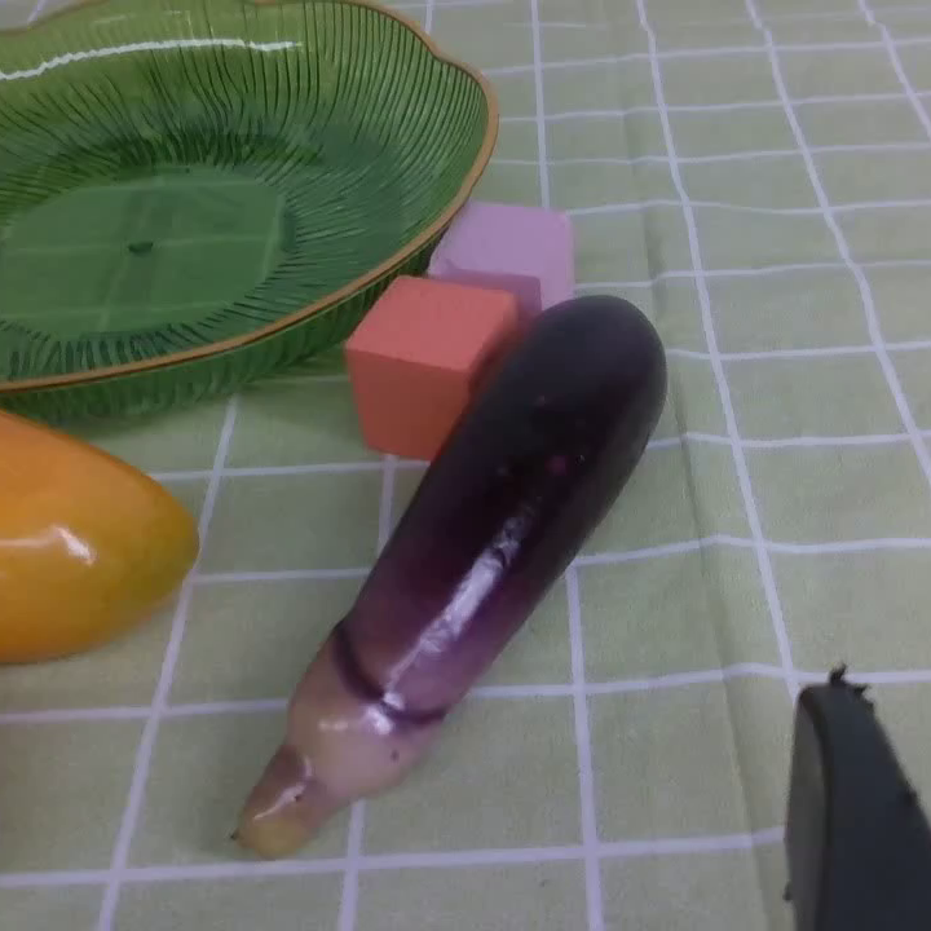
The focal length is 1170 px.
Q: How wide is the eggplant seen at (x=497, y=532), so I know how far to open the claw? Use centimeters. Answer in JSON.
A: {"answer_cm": 3.5}
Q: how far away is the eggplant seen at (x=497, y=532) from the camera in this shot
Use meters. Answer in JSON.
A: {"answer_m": 0.257}
